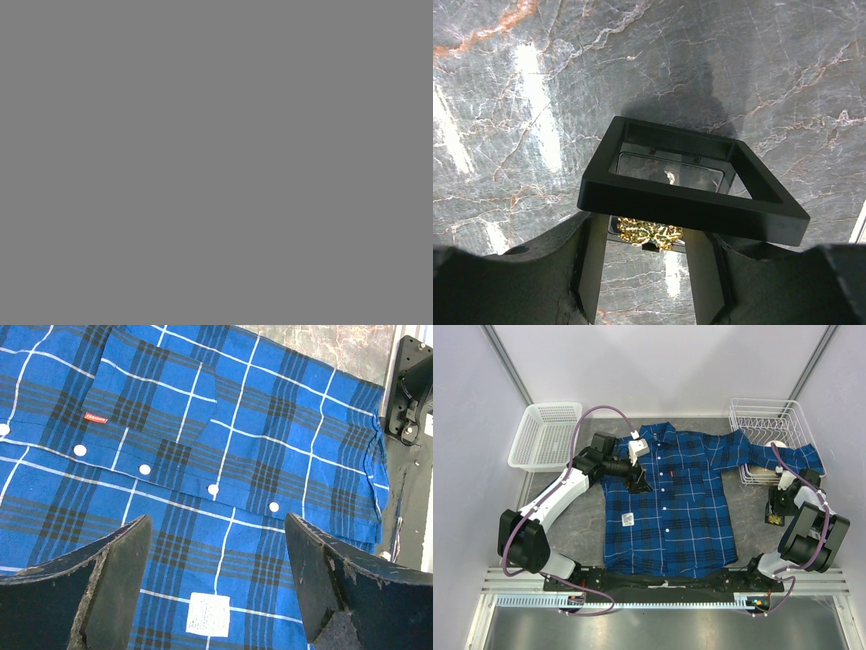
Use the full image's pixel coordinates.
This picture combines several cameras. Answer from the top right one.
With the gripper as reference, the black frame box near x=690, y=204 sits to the right.
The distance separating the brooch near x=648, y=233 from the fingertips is 19 millimetres.
